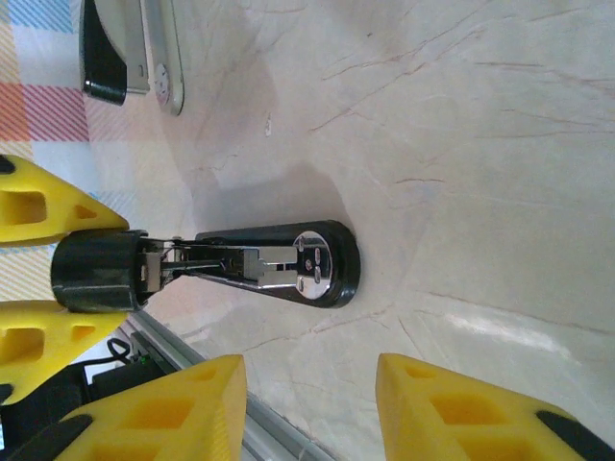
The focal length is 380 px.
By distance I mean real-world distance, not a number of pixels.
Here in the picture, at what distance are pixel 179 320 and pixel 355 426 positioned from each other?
0.229m

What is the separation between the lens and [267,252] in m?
0.176

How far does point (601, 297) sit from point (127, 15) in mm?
294

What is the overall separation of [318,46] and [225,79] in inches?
3.27

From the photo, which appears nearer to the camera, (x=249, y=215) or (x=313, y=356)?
(x=313, y=356)

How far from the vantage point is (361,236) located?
0.148 metres

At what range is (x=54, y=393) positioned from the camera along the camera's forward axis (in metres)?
0.345

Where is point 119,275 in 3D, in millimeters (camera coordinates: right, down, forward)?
(-54, 13, 111)

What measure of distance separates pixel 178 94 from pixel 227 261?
0.142 meters

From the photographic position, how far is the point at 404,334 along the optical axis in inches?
5.41

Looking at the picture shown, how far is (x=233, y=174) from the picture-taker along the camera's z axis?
0.738ft

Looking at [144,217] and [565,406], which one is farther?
[144,217]

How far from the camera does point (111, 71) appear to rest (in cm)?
24.1

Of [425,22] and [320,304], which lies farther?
[320,304]

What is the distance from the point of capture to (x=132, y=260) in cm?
11.1

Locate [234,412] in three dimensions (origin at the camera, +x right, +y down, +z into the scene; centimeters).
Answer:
(-1.5, 3.9, 8.2)

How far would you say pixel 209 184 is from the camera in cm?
25.4

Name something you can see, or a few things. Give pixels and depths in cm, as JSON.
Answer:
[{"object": "stapler", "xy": [289, 262], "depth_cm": 16.6}]
